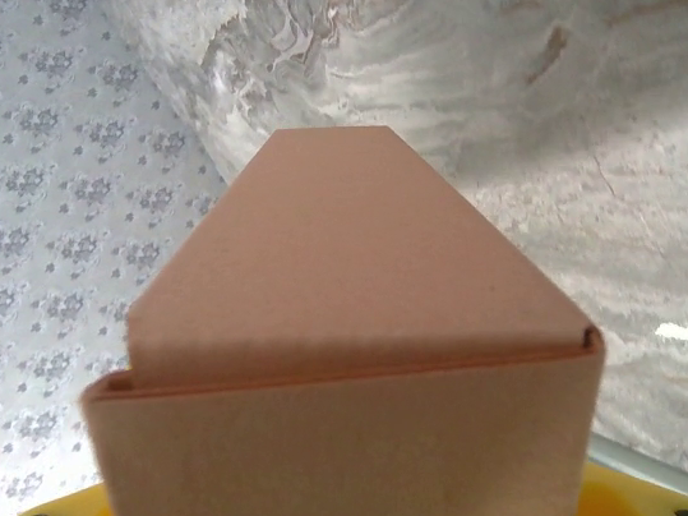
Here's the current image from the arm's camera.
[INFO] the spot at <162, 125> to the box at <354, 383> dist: 79.5cm
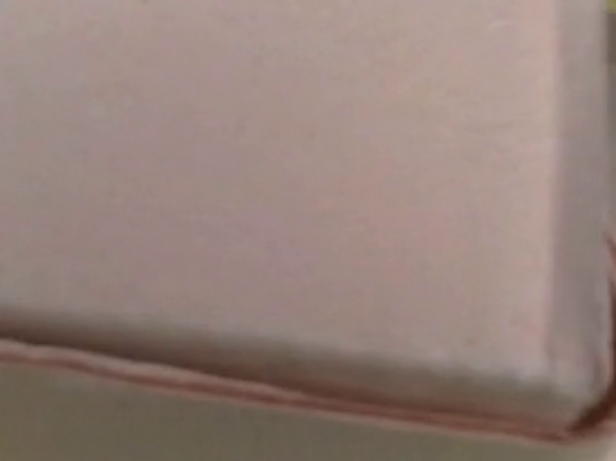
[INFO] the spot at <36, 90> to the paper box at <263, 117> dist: 1.4cm
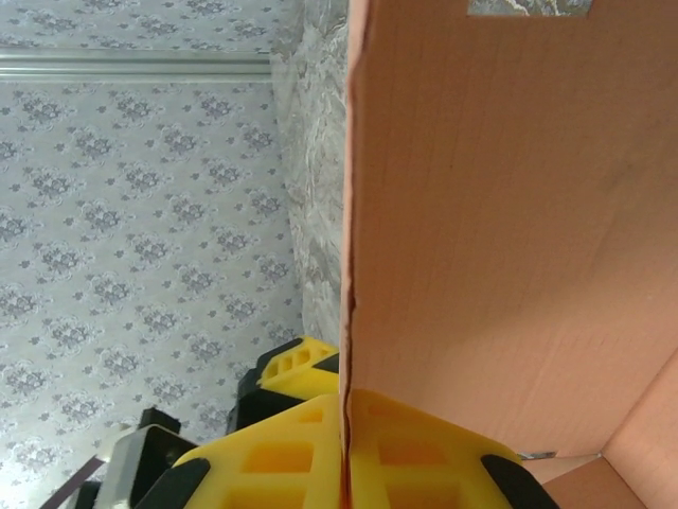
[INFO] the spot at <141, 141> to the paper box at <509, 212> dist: 70.5cm
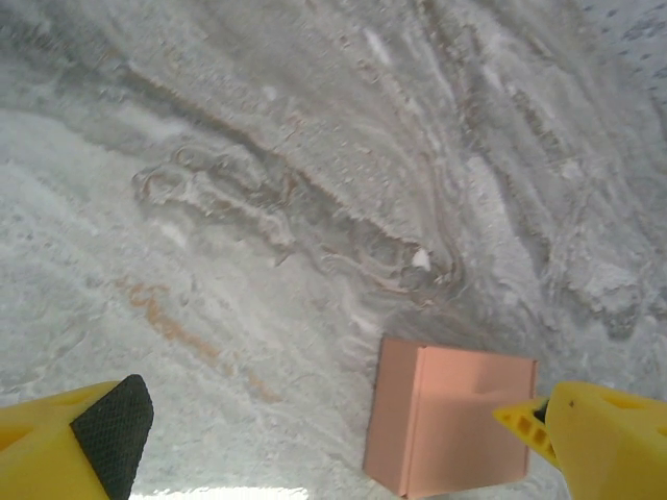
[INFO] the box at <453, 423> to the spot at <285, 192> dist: 21.0cm
